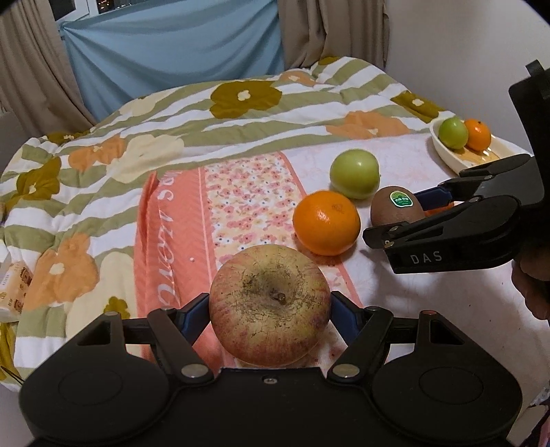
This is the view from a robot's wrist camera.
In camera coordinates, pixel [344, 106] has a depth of 30.8 in.
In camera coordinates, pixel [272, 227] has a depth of 10.1 in.
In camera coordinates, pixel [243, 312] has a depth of 4.7 in.
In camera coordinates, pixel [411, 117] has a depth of 29.4 in.
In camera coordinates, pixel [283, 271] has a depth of 5.3 in.
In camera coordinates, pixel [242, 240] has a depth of 9.9 in.
